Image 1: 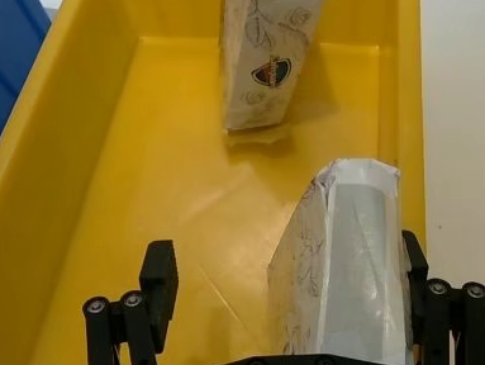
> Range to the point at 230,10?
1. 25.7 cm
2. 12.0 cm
1
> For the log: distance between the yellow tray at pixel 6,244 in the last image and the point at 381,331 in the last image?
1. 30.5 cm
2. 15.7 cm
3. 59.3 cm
2
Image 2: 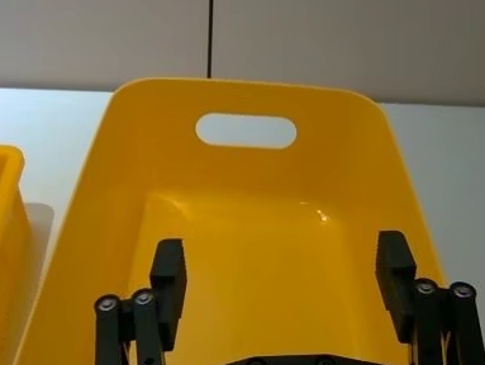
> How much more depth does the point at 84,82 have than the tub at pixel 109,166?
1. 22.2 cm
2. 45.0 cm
1
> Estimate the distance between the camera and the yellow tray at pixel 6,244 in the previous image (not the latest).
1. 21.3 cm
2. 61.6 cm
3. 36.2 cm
1
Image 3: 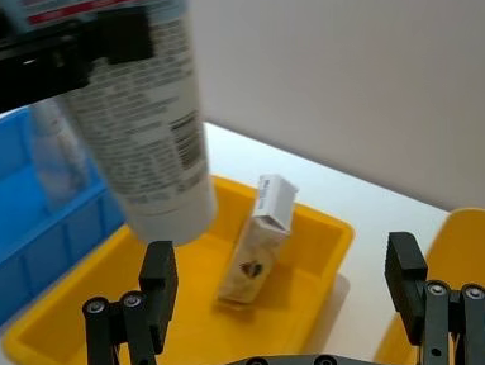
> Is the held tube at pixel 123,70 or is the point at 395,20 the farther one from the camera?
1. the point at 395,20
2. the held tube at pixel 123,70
1
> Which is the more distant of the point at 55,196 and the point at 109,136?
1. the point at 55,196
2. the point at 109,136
1
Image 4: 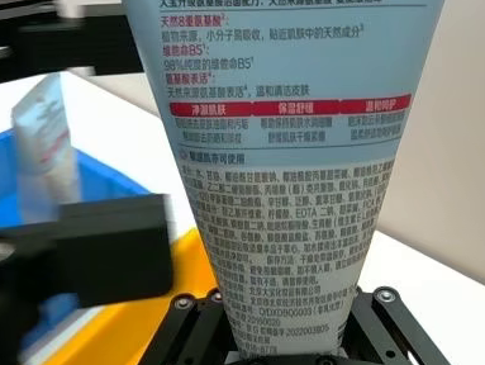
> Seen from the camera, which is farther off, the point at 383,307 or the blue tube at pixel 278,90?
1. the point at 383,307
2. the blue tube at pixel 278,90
1
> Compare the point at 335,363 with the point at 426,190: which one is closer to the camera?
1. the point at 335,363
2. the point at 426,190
1
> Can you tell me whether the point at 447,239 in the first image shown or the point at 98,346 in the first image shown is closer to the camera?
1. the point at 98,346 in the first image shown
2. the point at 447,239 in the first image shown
1
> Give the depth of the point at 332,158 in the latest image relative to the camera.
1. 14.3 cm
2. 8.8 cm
2
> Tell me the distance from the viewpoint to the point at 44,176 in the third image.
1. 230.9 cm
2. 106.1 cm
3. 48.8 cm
3
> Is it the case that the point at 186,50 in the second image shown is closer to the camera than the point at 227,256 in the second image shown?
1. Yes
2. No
2
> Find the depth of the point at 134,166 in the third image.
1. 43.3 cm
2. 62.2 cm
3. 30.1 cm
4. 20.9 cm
4
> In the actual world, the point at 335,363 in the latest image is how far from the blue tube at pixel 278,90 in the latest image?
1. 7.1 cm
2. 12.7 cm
1
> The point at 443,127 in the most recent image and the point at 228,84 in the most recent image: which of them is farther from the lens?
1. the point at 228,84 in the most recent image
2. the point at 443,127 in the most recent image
2
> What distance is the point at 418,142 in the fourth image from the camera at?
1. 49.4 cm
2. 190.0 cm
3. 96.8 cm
1
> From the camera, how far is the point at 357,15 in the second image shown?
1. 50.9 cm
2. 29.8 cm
1
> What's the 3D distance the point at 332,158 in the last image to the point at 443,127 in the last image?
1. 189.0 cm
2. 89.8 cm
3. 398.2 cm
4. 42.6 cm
4
